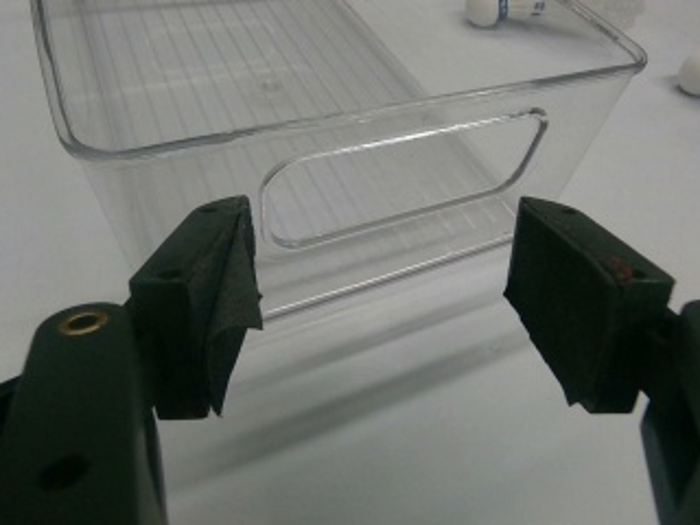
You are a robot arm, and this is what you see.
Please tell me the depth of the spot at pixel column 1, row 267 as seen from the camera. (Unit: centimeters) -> ~16.0 centimeters
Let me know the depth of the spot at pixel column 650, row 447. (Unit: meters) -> ~0.070 meters
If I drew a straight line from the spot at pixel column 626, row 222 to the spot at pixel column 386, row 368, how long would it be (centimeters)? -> ~13.7 centimeters
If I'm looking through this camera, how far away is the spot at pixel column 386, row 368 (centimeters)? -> ~15.3 centimeters
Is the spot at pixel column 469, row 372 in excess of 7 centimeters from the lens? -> Yes
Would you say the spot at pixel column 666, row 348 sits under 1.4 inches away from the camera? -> No
